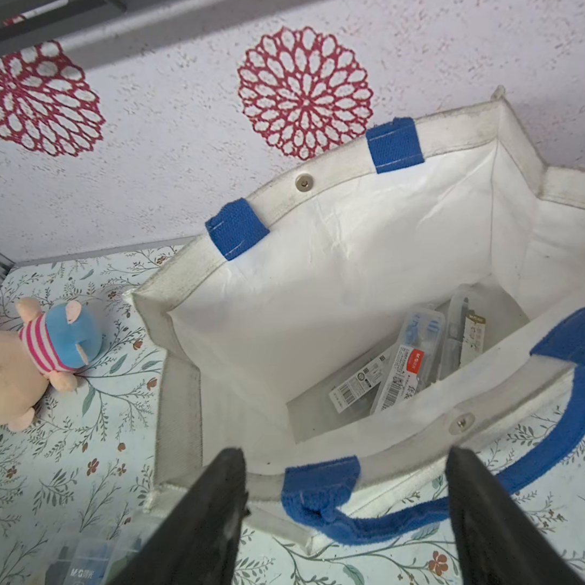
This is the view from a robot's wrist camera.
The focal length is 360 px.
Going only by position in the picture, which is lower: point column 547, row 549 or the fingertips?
Point column 547, row 549.
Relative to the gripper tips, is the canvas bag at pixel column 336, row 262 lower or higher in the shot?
Higher.
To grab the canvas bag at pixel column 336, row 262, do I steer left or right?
Left.
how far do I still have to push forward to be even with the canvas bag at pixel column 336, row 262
25.8 centimetres.
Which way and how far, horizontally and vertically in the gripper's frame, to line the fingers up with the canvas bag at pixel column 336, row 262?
Left: 1.2 centimetres / down: 6.9 centimetres.
